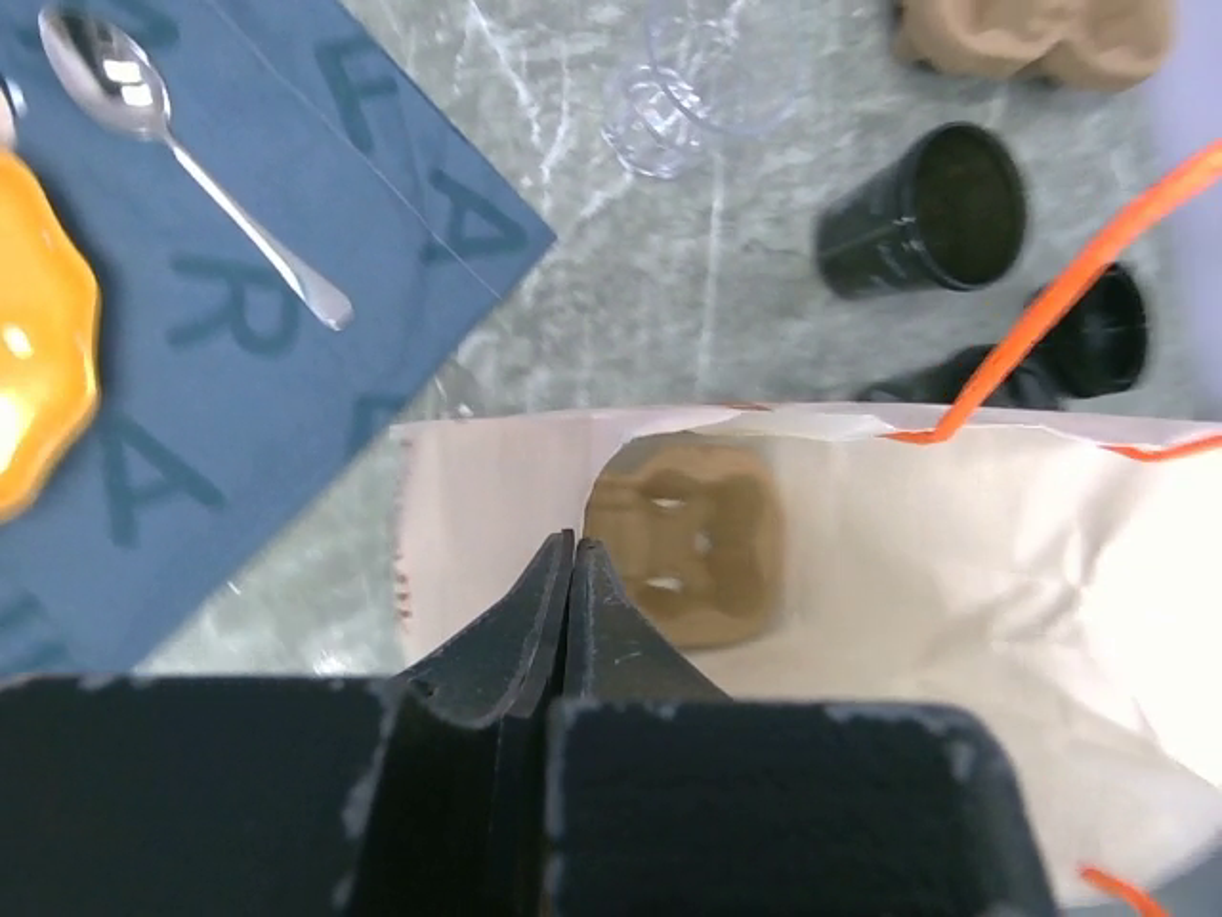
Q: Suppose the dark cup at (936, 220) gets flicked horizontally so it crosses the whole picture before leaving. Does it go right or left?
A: left
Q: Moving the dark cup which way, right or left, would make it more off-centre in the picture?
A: right
